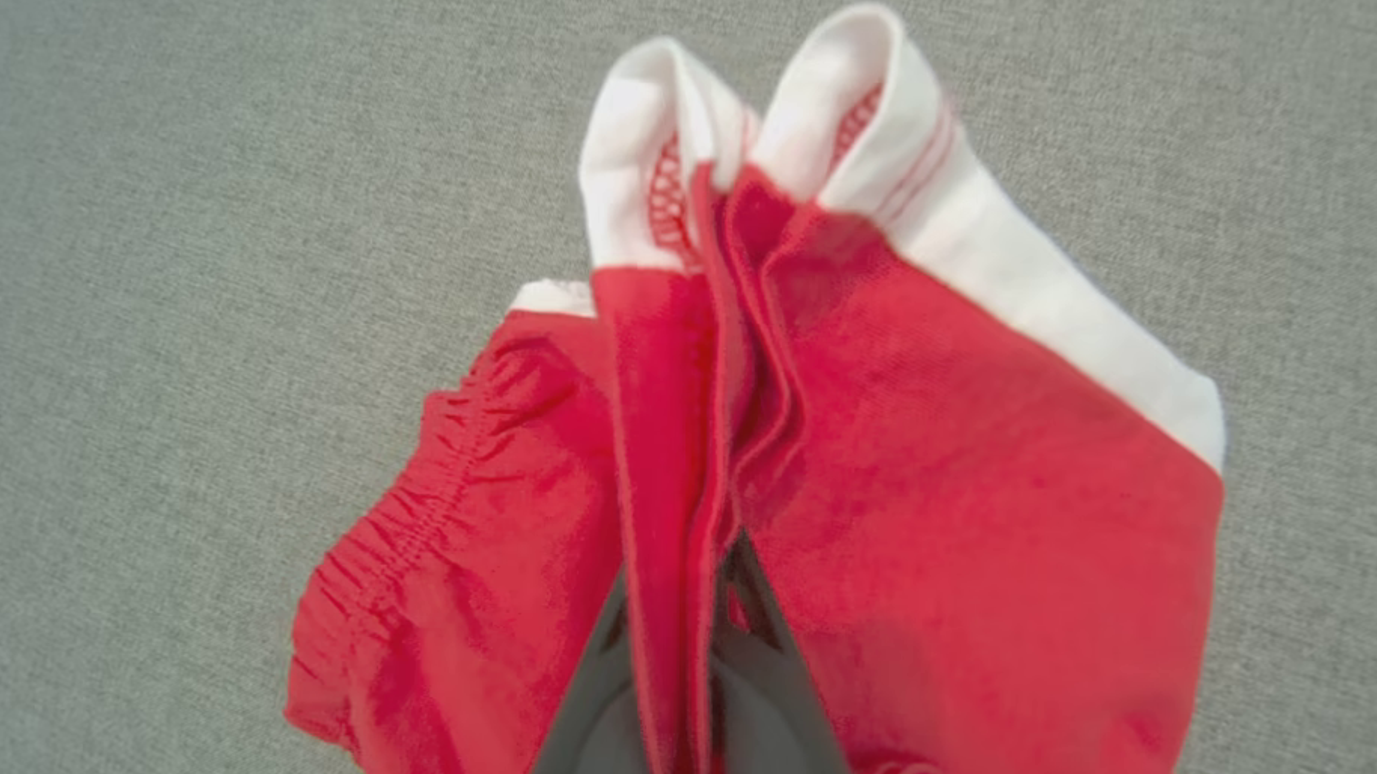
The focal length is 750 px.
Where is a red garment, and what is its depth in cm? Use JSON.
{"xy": [906, 392], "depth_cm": 14.7}
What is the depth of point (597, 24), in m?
0.219
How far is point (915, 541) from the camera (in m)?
0.144
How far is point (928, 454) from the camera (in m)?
0.147
